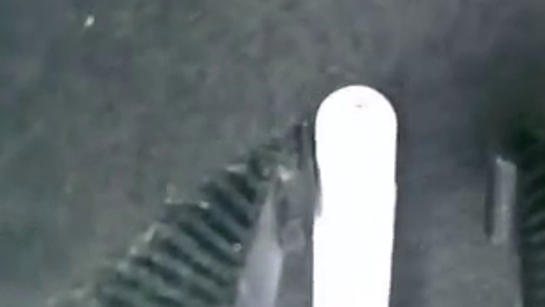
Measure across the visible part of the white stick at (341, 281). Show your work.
Real size ≈ 1.5 cm
Endpoints: (312, 279), (389, 285)
Size in pixels = √((389 - 312)² + (285 - 279)²) = 77 px
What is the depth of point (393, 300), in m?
0.15
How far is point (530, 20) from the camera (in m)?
0.12
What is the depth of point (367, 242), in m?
0.14
